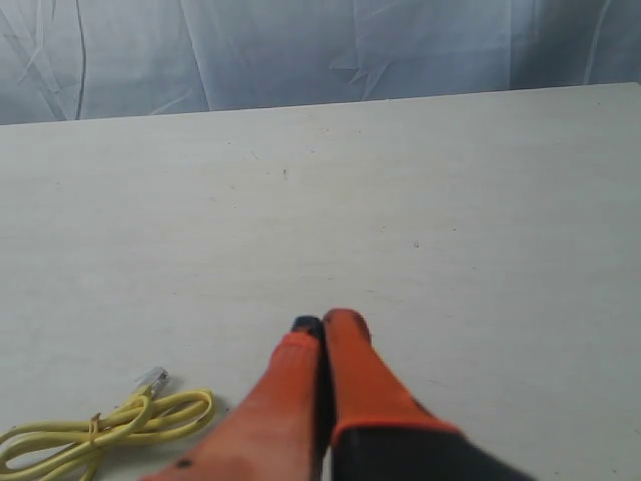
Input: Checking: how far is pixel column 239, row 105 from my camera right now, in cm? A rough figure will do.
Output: 82 centimetres, roughly.
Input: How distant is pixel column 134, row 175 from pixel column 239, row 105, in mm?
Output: approx 303 millimetres
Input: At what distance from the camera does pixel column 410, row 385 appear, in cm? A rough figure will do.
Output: 31 centimetres, roughly.
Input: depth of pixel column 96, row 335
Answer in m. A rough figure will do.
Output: Maybe 0.36 metres.
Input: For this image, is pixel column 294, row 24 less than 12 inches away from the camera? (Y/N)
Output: N
